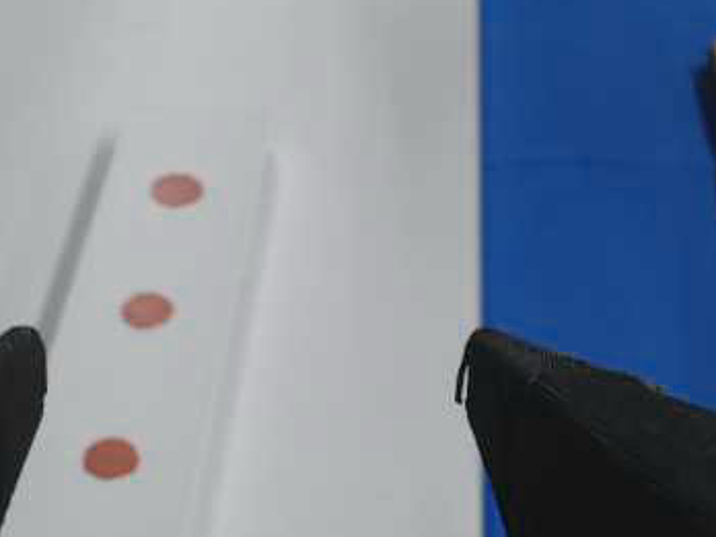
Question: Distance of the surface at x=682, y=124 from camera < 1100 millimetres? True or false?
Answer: true

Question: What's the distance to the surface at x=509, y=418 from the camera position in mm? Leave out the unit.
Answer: 146

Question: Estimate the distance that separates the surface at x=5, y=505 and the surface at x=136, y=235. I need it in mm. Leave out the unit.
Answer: 297

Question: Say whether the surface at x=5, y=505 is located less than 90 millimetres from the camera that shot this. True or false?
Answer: false

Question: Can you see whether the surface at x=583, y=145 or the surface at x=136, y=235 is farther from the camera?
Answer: surface at x=583, y=145

